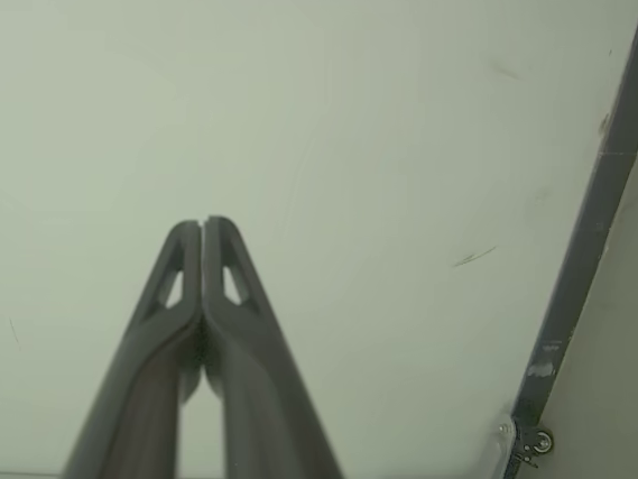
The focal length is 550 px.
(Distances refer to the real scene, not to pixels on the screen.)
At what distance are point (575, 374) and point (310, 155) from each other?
1.844 ft

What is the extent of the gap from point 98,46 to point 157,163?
0.166 metres

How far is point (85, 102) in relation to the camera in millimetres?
659

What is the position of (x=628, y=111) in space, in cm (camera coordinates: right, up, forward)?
(37.7, 16.0, 81.0)

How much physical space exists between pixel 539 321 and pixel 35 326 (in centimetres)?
79.9

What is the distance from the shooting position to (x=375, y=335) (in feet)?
3.101

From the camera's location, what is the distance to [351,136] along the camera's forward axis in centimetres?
76.3

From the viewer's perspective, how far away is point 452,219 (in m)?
0.857

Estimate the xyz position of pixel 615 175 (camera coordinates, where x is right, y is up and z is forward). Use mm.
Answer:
(382, 84, 854)

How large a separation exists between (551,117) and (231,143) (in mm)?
408

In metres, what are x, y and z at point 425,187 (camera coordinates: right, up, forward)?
(0.139, 0.071, 0.823)

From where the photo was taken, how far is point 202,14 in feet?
2.118

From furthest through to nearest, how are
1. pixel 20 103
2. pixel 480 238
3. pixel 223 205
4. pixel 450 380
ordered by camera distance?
pixel 450 380 → pixel 480 238 → pixel 223 205 → pixel 20 103

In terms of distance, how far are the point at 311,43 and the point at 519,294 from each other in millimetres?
512

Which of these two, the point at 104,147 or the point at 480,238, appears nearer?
the point at 104,147

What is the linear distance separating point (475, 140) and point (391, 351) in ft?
1.199

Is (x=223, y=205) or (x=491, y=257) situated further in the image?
(x=491, y=257)

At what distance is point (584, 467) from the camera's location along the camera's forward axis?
955 millimetres

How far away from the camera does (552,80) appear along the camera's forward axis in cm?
77.7

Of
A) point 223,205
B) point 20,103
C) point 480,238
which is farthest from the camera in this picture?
point 480,238

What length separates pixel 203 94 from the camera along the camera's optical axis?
694mm

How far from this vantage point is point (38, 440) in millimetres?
912

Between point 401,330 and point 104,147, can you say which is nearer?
point 104,147
